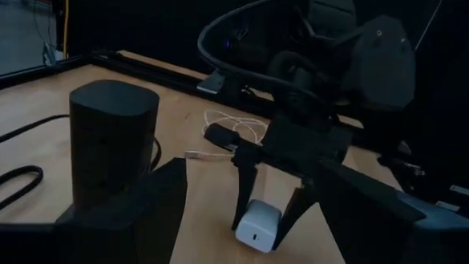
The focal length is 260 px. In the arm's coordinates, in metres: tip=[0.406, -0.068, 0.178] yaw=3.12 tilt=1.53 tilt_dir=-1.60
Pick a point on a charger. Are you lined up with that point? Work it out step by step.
Charger: pixel (257, 227)
Where the gripper would land, going straight down: below the picture
Error right in the picture ≈ 0.063 m
Error up in the picture ≈ 0.112 m
Picture right, in the arm's axes = (cos(yaw), sin(yaw)) = (cos(3.12), sin(3.12)) = (-1.000, 0.022)
Picture up, in the arm's axes = (-sin(yaw), cos(yaw)) = (-0.022, -1.000)
Move = error right · picture right + error up · picture up = 0.063 · (-1.000, 0.022) + 0.112 · (-0.022, -1.000) = (-0.065, -0.111) m
Goal = tip + move = (0.406, -0.068) + (-0.065, -0.111) = (0.341, -0.179) m
Length of the move = √((-0.065)² + (-0.111)²) = 0.129 m
Lined up (within 0.02 m)? 0.129 ≥ 0.02, so no
